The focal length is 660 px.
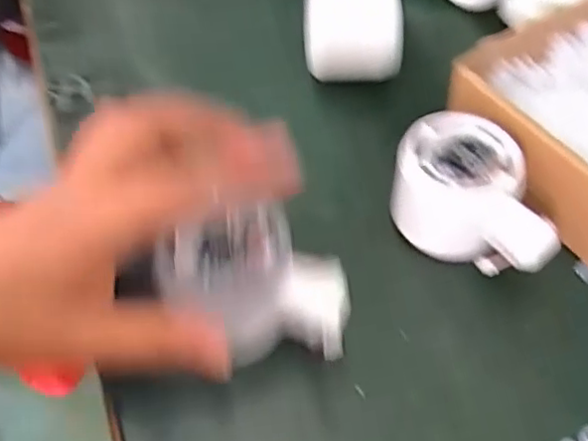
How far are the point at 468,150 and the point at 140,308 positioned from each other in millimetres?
171

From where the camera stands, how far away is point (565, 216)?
33.4 centimetres

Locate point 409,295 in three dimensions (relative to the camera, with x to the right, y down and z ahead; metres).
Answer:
(0.057, 0.037, 0.321)

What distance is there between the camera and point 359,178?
0.47 metres

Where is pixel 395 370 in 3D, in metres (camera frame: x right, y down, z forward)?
(0.046, 0.069, 0.299)

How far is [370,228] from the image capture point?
1.597ft

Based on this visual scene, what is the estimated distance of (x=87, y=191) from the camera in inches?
11.04

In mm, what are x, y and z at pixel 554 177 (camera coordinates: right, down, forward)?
(132, -22, 329)

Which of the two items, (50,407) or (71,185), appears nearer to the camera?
(71,185)

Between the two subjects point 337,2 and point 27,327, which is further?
point 337,2

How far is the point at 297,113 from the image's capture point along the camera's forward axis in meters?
0.45

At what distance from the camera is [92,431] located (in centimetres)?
103.8

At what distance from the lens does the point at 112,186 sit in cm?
27.6

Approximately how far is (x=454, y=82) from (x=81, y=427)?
0.89 meters

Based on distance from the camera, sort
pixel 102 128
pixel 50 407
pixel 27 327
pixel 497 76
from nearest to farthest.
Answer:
1. pixel 27 327
2. pixel 102 128
3. pixel 497 76
4. pixel 50 407

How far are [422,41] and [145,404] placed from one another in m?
0.36

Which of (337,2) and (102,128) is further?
(337,2)

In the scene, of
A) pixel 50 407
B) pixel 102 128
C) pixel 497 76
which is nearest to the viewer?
pixel 102 128

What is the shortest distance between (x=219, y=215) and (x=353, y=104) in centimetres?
19.2

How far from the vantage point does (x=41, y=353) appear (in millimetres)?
272

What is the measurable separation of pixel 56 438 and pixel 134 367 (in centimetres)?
86.7

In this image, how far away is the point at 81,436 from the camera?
3.407 feet
